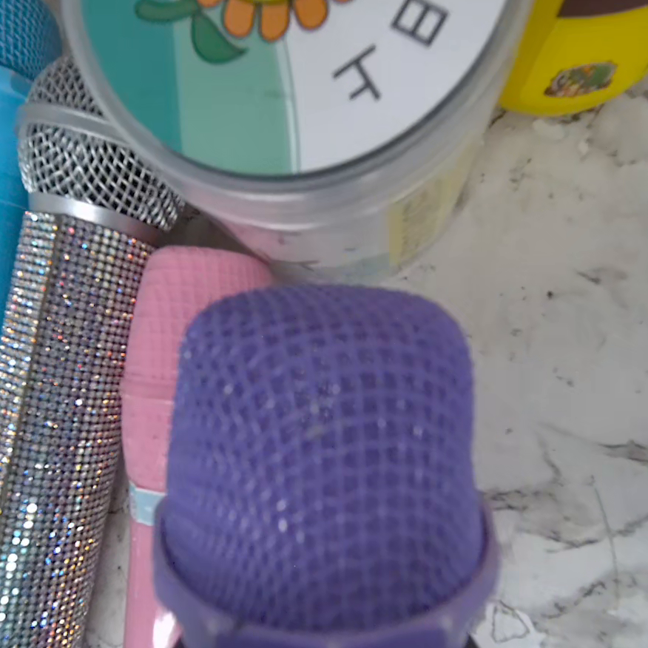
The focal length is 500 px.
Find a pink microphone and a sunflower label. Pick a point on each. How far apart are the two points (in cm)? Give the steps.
Pink microphone: at (190, 276), depth ≈ 12.8 cm
Sunflower label: at (284, 38), depth ≈ 8.3 cm
Gap in the image plane ≈ 4.0 cm
Depth gap = 12.8 − 8.3 = 4.5 cm
Straight-line distance = √(gap in the image plane² + depth gap²) = √(4.0² + 4.5²) = 6.0 cm
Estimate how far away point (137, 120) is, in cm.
8.6
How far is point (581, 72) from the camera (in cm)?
12.9
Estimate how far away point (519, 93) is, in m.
0.14
